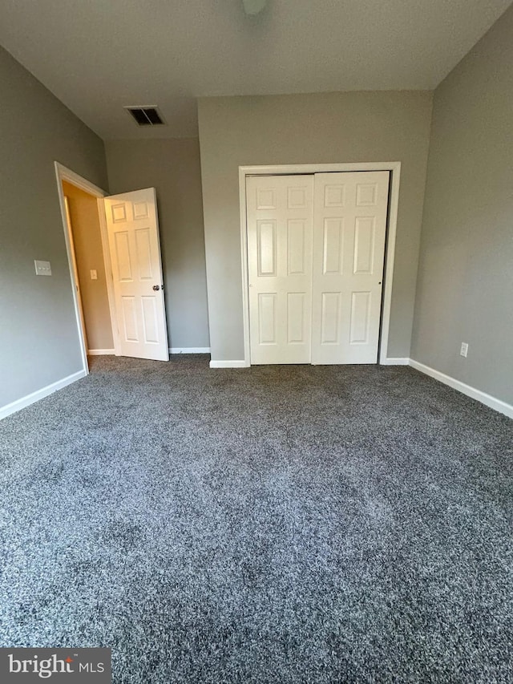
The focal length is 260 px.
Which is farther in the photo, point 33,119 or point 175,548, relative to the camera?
point 33,119

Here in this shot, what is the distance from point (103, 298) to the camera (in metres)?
3.54

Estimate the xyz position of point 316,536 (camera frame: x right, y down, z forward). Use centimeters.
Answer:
(21, 70, 94)

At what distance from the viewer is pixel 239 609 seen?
0.72m

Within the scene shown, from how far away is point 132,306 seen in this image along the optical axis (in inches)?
135

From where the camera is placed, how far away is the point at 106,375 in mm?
2826

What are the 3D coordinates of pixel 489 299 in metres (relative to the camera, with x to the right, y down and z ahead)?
(1.75, -0.32, 1.96)

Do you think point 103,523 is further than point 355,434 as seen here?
No

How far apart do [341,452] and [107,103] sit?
381cm

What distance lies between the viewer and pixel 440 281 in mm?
2445

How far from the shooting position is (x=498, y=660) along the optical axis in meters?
0.61

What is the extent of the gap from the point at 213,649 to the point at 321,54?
345 centimetres

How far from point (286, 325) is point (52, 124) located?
2.98m

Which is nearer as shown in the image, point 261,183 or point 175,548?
point 175,548

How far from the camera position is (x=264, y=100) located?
99.8 inches

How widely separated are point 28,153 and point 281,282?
2474 millimetres

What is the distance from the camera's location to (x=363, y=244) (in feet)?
9.11

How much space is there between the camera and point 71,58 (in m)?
2.10

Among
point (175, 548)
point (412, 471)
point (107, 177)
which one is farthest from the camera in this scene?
point (107, 177)

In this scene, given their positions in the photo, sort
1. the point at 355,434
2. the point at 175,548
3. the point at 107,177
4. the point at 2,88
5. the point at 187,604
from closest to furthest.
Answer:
the point at 187,604, the point at 175,548, the point at 355,434, the point at 2,88, the point at 107,177

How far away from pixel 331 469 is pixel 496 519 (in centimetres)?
63

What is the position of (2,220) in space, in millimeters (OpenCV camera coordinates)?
(-1923, -917, 1976)

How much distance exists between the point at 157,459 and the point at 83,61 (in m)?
3.15
